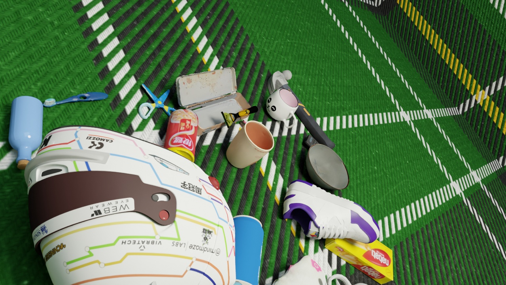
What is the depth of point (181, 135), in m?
0.757
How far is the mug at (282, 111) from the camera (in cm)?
107.3
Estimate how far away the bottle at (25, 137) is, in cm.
61.2
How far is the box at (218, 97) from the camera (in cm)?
93.4
